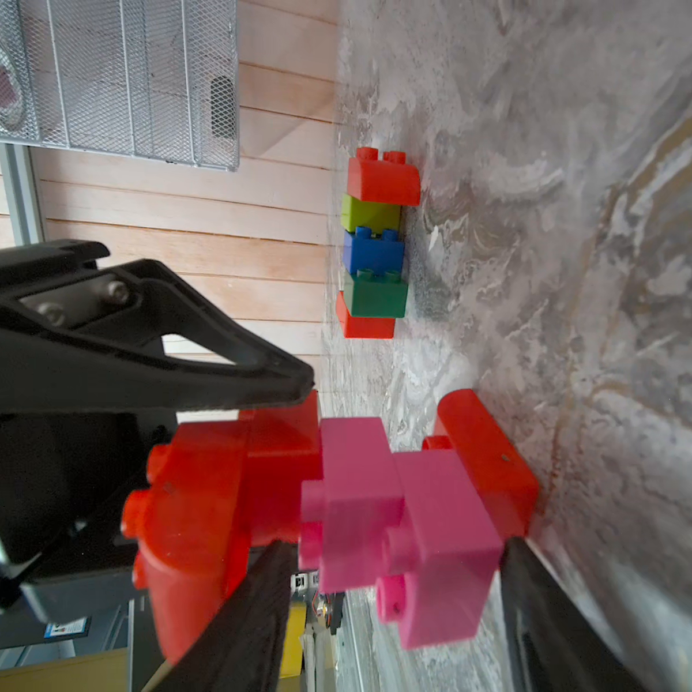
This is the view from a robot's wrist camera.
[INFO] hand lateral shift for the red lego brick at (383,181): left 1 centimeter
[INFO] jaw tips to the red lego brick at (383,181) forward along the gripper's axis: 15 centimeters
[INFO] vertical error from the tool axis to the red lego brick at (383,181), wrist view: up 7 centimeters
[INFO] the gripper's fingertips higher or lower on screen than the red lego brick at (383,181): lower
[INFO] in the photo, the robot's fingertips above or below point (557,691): above
